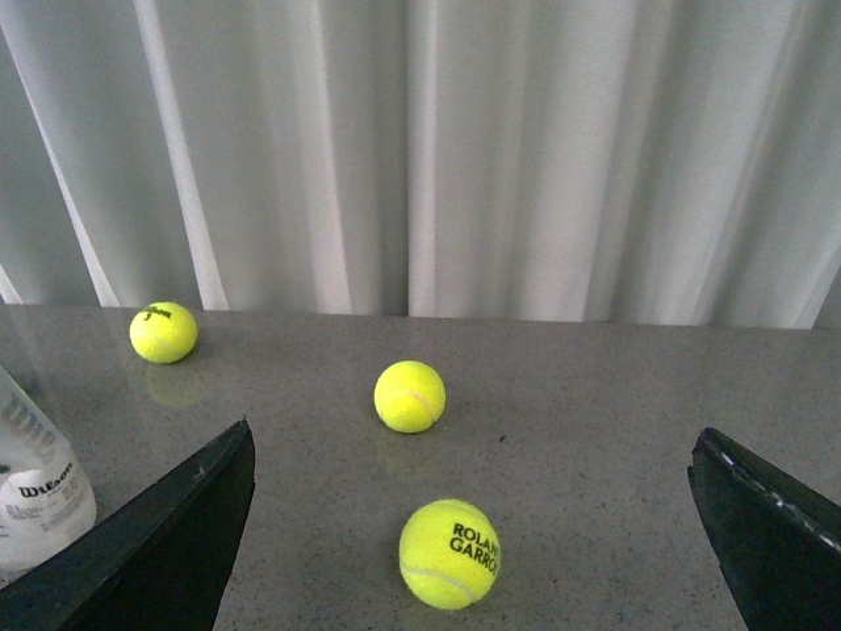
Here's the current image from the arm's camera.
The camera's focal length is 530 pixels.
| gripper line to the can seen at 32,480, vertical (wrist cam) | down: 192 millimetres |
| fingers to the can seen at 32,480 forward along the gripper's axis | 167 millimetres |
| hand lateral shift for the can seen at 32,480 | left: 266 millimetres |
